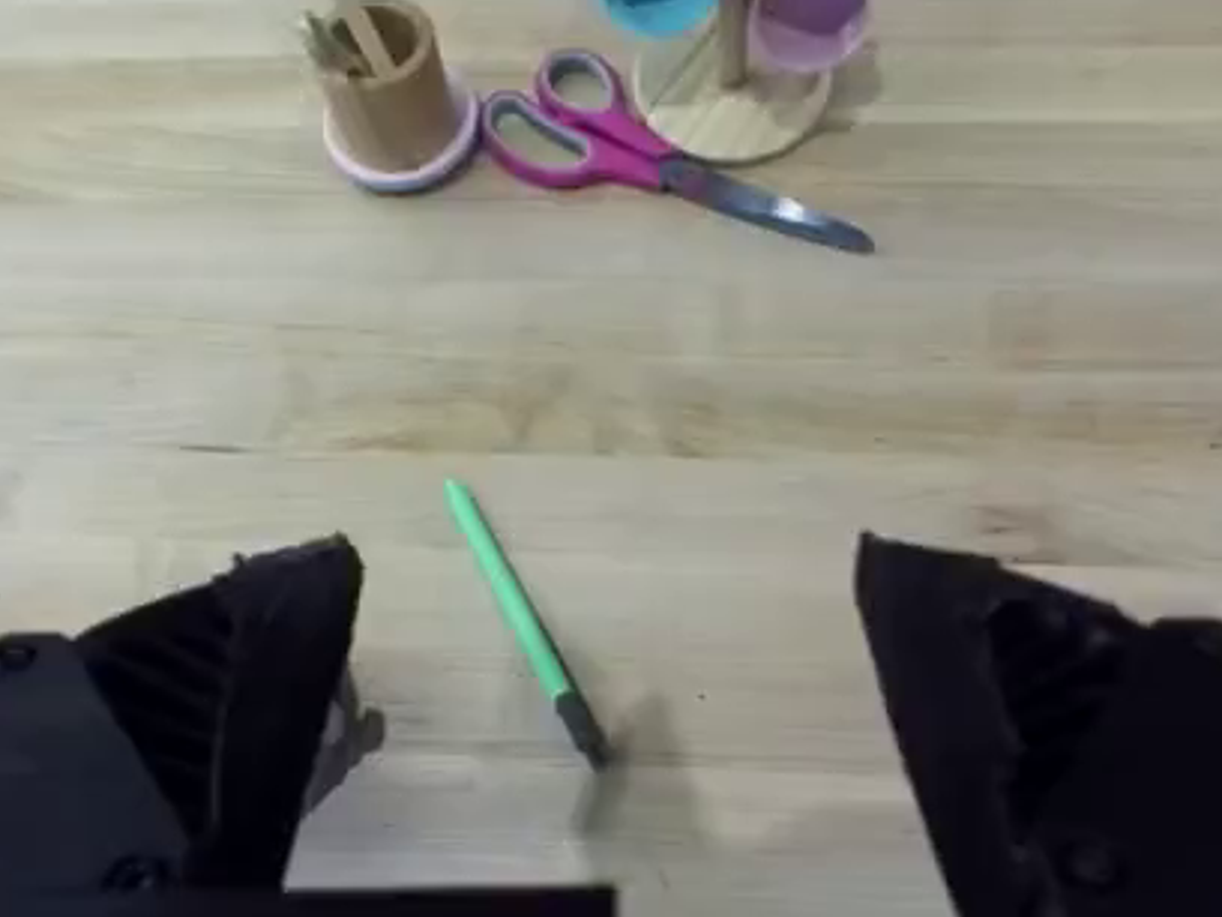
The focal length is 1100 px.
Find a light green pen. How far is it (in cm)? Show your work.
Location: (510, 597)
Edge pixels: (446, 481), (604, 767)
Size in pixels = √((604 - 446)² + (767 - 481)²) = 327 px
Real size ≈ 14.5 cm
Depth = focal length · real size / size in pixels = 1100 · 14.5 / 327 = 48.8 cm
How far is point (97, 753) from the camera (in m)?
0.122
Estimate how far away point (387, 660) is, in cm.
47.8
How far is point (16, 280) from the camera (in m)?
0.560
